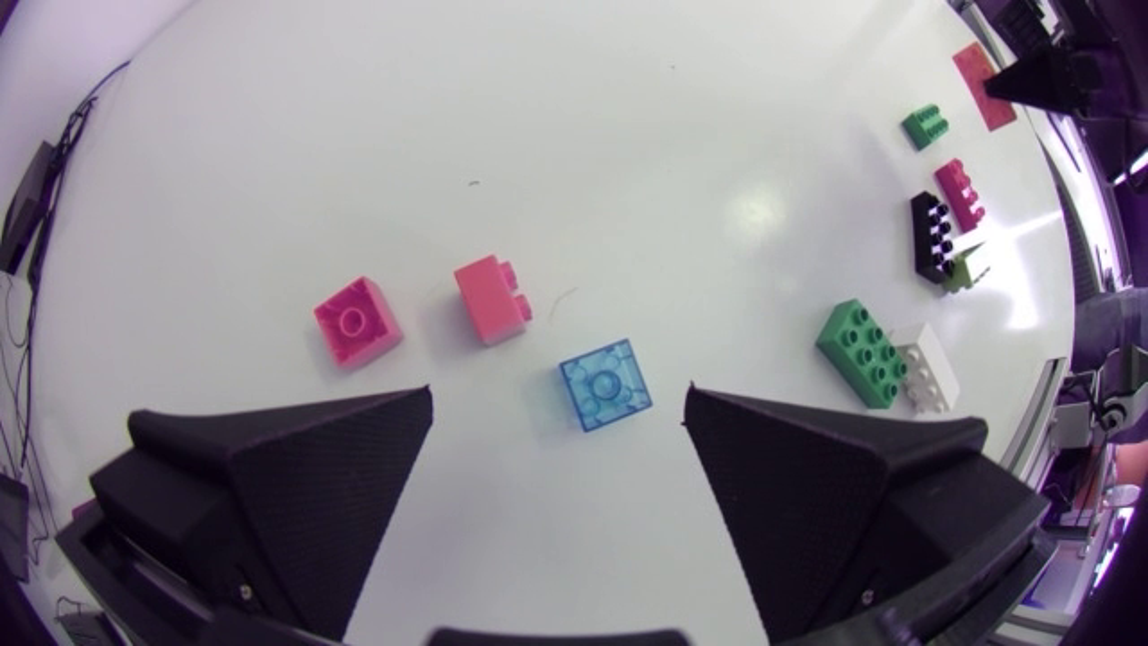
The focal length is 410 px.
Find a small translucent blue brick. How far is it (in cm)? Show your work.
Position in the image: (600, 374)
Edges: (573, 398), (640, 372)
Size in the image = sqrt((640 - 573)^2 + (398 - 372)^2) = 72 px
Actual size ≈ 3.0 cm
Depth = focal length * actual size / size in the image = 410 * 3.0 / 72 = 17.1 cm
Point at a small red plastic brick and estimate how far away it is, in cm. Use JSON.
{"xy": [352, 314], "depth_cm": 17.2}
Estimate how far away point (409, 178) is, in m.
0.208
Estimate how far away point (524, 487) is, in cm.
17.6
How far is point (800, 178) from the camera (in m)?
0.218
